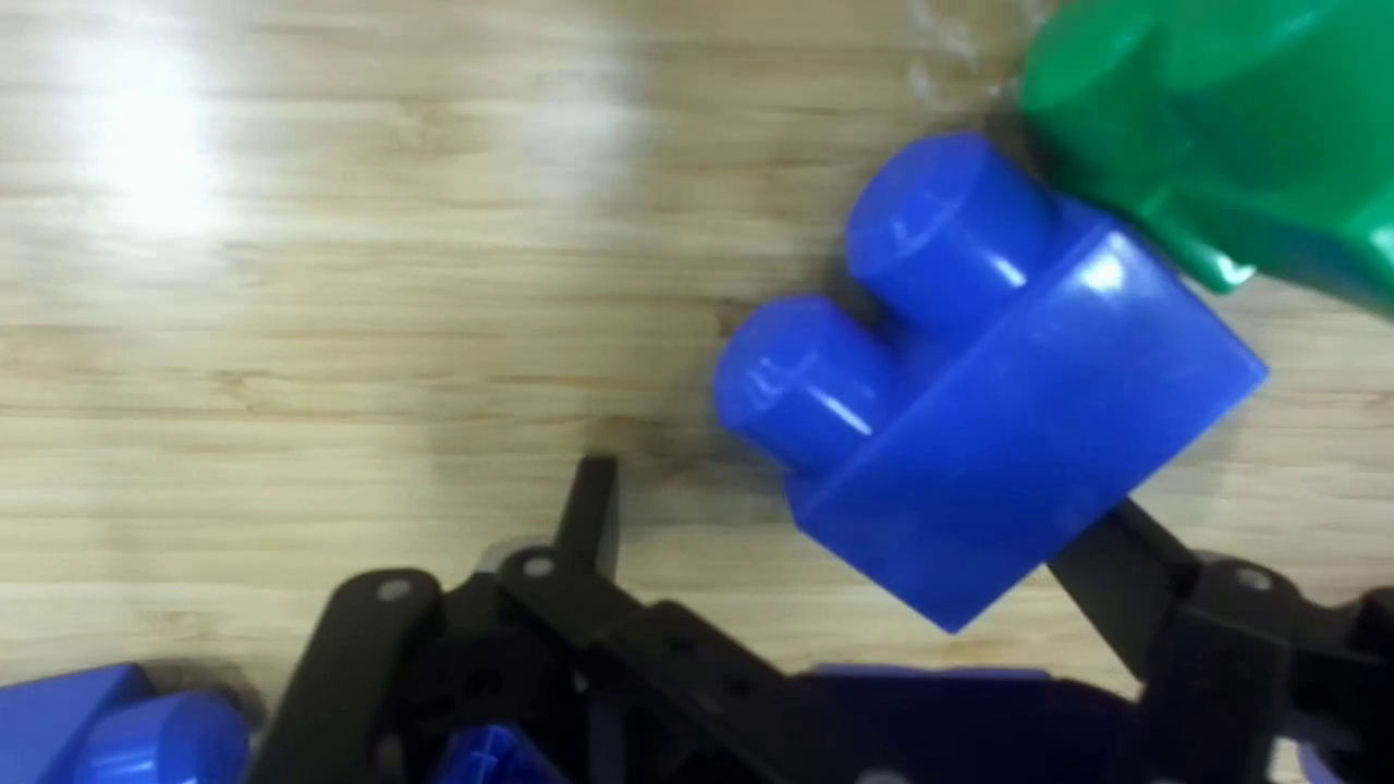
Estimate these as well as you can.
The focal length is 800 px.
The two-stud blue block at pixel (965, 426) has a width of 6 centimeters.
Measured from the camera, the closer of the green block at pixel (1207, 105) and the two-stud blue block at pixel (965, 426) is the green block.
